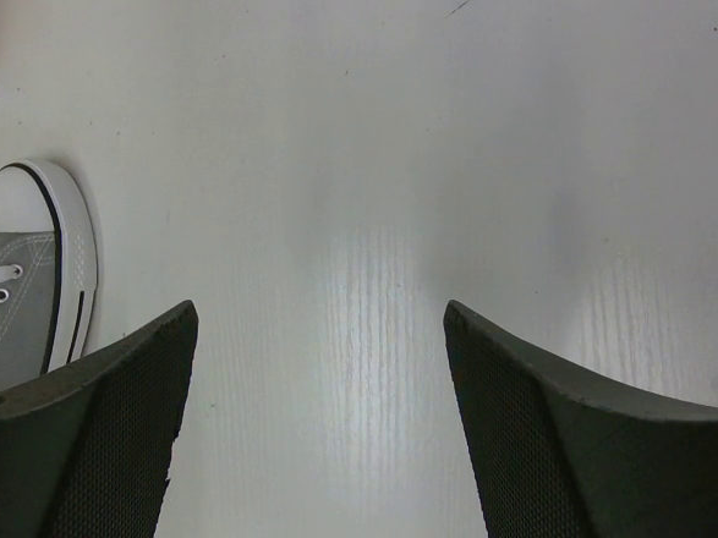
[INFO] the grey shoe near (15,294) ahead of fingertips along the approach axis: 9.7 centimetres.
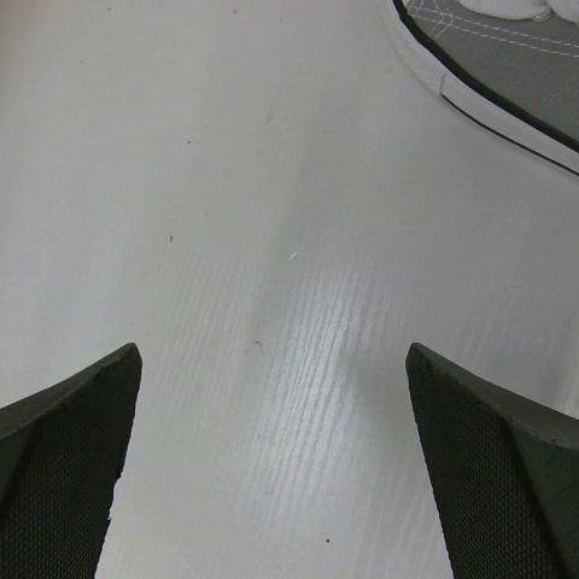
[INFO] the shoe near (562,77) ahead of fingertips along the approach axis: 7.9 centimetres.
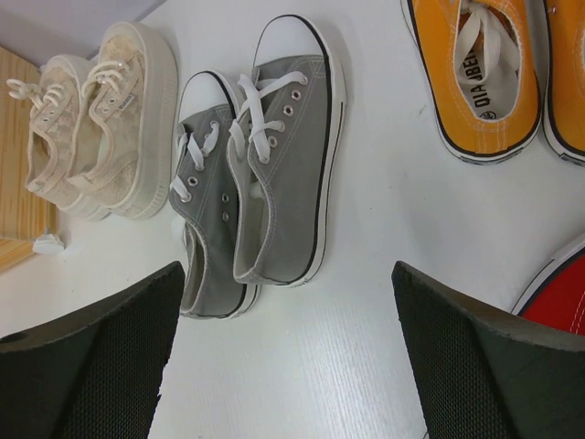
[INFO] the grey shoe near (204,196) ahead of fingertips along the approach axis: 13.3 centimetres.
